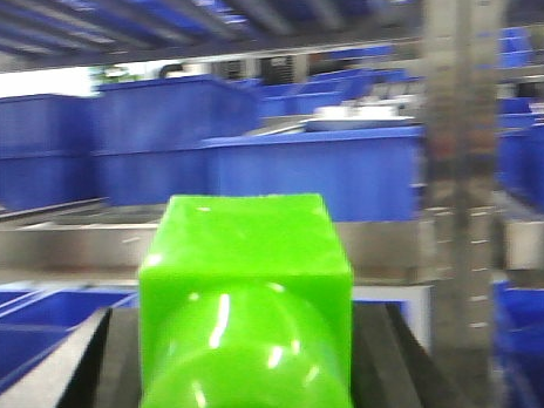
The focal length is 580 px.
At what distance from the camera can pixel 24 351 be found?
6.703 ft

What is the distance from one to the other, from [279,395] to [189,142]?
1168 millimetres

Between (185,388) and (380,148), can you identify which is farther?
(380,148)

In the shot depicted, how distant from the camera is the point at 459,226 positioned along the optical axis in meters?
0.872

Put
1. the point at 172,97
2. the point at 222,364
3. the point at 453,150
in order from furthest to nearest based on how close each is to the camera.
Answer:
1. the point at 172,97
2. the point at 453,150
3. the point at 222,364

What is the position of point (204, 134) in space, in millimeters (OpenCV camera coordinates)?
(-148, -154, 1258)

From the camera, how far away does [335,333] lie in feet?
0.296

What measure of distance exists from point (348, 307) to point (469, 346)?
2.857 feet

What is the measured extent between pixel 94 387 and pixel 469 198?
82.7 cm

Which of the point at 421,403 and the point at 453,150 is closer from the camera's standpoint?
the point at 421,403

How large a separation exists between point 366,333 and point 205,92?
1149 mm

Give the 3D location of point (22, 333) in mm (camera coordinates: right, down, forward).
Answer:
(-887, 462, 2041)

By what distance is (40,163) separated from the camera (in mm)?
1925

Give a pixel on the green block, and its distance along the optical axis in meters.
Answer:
[244,299], 0.085 meters

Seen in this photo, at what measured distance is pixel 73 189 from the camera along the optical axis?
2.028 metres

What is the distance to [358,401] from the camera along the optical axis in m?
0.096

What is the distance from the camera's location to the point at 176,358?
79 millimetres

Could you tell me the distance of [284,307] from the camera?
0.085 meters
